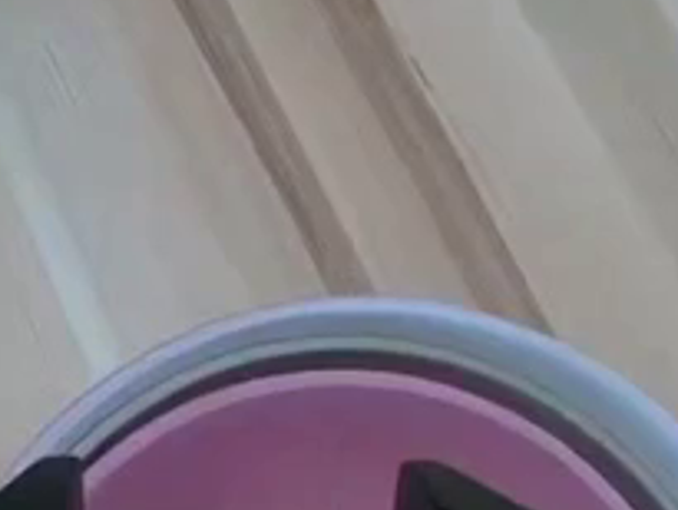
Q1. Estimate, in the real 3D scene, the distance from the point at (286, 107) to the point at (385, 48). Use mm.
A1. 39 mm

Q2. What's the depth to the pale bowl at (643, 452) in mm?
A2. 238 mm

